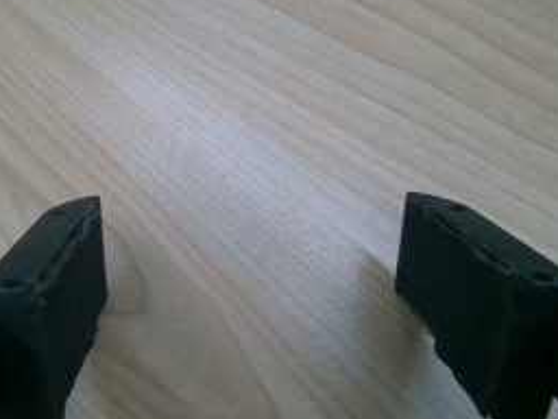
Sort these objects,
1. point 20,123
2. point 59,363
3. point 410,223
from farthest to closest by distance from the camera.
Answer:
point 20,123 > point 410,223 > point 59,363

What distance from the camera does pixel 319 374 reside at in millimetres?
101

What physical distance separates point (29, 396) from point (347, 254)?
2.92 inches

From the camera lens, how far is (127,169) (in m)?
0.12

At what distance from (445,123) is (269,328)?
7.6 centimetres

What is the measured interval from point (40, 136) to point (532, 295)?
114 millimetres

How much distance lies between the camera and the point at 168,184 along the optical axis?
0.384ft

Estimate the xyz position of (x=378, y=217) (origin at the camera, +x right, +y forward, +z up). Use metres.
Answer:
(0.023, 0.120, -0.002)

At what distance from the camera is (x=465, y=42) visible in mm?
153

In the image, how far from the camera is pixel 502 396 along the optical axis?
72 millimetres

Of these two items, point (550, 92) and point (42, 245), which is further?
point (550, 92)

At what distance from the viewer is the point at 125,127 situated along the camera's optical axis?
124mm

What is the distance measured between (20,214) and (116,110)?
0.04 meters

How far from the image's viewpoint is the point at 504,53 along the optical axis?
0.15 m

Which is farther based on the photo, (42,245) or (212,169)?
(212,169)

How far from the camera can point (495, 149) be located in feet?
0.44

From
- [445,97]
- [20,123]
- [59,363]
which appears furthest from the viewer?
[445,97]

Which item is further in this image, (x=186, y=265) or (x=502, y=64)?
(x=502, y=64)

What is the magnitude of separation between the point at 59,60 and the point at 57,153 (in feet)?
0.11

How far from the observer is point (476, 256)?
0.245 ft

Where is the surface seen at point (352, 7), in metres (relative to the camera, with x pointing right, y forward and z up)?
(0.023, 0.155, 0.065)

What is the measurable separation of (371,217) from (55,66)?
3.90 inches

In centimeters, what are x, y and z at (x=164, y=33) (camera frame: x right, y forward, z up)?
(-3.6, 14.2, 5.5)
